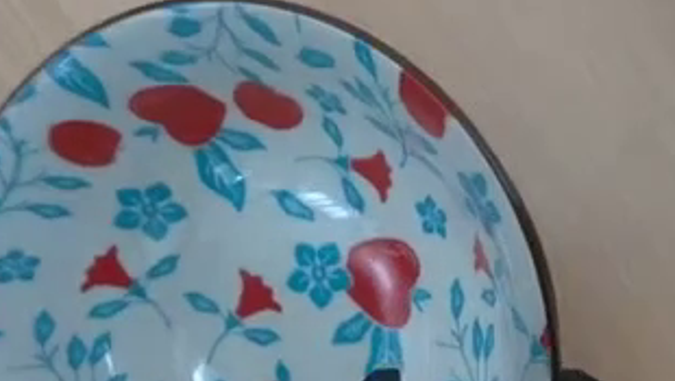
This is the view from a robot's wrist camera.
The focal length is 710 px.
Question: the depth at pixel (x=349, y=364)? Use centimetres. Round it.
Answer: 16 centimetres.

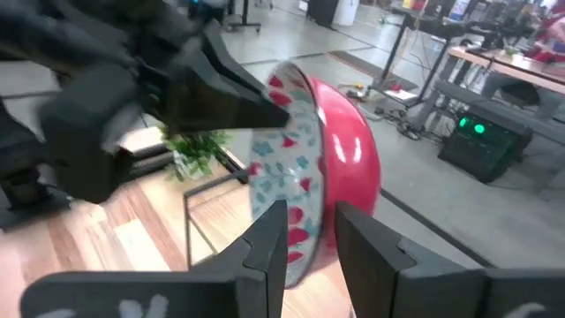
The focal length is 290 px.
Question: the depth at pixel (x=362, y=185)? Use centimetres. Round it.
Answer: 12 centimetres.

